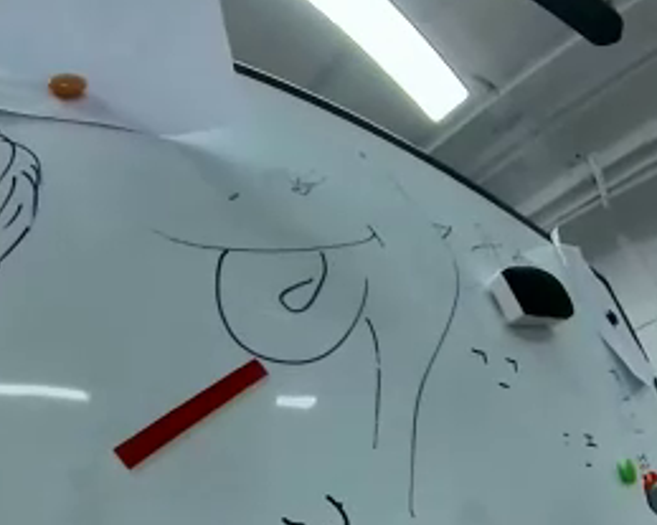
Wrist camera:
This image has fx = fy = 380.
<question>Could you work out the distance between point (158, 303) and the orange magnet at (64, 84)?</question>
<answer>21.0 cm</answer>
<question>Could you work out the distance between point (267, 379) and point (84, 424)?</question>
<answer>8.6 cm</answer>
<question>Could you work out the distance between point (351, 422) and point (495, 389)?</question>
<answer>14.6 cm</answer>
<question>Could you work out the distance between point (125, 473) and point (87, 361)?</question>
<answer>5.1 cm</answer>
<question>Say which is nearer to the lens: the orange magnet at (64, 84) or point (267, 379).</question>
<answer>point (267, 379)</answer>
